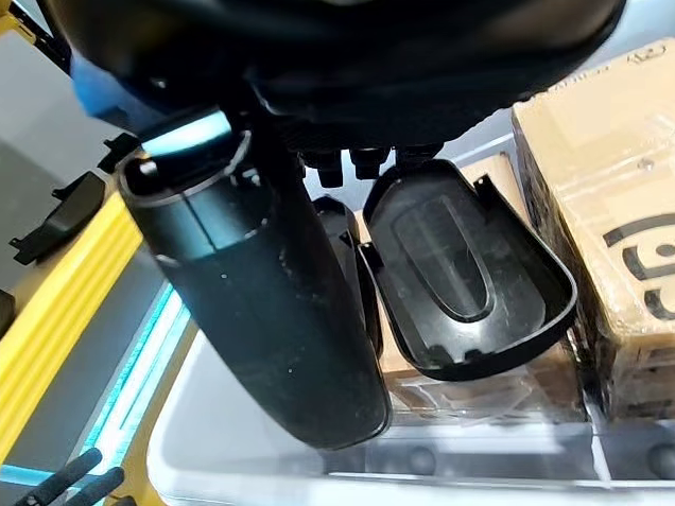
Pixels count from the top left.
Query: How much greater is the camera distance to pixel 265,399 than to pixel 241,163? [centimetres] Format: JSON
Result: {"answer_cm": 2.1}
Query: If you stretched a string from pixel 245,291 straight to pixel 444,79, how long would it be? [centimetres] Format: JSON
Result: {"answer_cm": 5.2}
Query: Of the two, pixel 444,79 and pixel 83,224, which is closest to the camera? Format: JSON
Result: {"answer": "pixel 444,79"}
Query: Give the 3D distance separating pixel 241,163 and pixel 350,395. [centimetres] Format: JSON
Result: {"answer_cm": 5.8}
